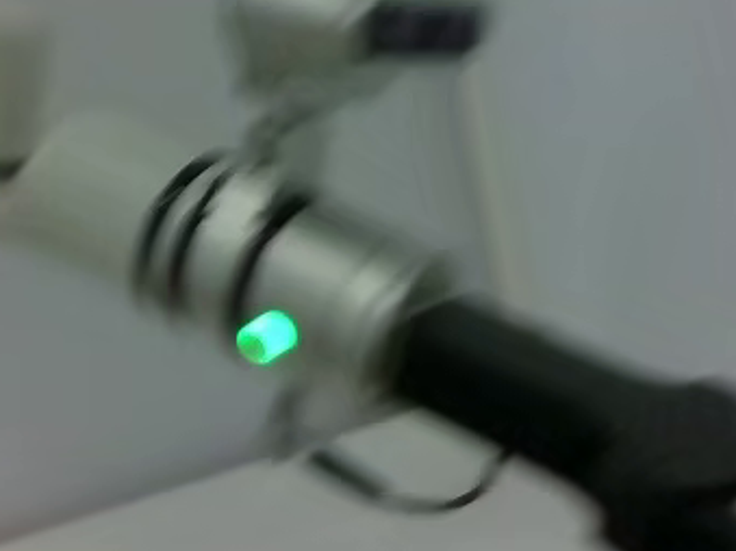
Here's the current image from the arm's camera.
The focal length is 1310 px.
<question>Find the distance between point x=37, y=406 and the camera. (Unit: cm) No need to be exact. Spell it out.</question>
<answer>seventy-five centimetres</answer>
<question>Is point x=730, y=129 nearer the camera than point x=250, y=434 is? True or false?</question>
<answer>true</answer>
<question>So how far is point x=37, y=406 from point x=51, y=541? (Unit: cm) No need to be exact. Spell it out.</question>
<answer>eight centimetres</answer>
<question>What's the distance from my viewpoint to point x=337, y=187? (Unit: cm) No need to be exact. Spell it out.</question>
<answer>eighty-two centimetres</answer>
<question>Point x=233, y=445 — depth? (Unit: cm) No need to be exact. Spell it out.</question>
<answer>eighty-one centimetres</answer>
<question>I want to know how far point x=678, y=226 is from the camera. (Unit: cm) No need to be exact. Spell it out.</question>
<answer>seventy-one centimetres</answer>
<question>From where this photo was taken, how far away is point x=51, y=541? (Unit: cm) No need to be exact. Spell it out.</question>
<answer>seventy-two centimetres</answer>
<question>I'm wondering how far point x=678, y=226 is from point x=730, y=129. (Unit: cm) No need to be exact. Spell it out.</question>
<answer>seven centimetres</answer>
